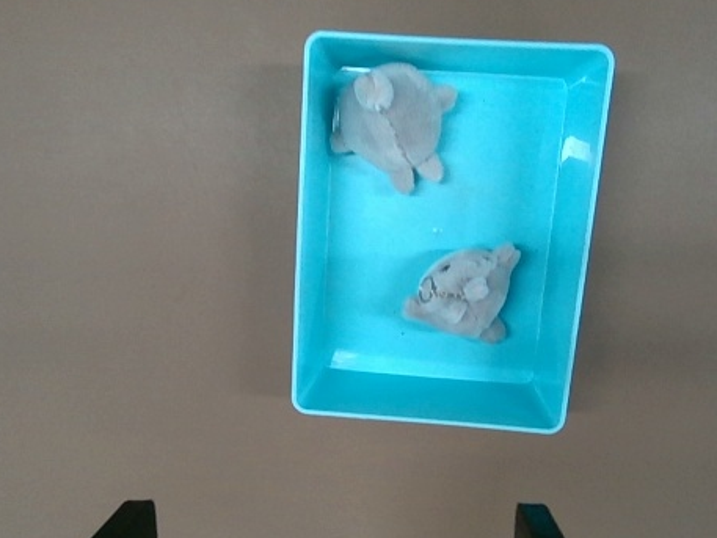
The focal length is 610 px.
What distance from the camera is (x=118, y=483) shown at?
0.681 metres

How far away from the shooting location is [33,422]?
67.8 cm

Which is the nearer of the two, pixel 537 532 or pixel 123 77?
pixel 537 532

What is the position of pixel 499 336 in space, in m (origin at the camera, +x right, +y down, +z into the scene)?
(0.141, 0.068, 0.602)

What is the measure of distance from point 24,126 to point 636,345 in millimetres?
657

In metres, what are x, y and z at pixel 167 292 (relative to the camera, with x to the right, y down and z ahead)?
(-0.200, 0.025, 0.641)

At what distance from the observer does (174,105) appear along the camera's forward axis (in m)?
0.611

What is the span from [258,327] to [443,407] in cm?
21.1

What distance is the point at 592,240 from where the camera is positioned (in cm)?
59.4

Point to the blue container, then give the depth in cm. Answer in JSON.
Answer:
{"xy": [579, 240], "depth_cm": 51.0}

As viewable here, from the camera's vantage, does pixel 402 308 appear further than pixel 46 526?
No

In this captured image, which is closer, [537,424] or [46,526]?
[537,424]

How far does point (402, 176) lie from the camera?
1.861 feet

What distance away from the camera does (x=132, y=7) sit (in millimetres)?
600

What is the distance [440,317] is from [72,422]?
43.1 centimetres

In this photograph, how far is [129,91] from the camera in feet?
2.010

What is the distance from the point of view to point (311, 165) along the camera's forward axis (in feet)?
1.748

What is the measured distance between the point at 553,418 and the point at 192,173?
0.419m
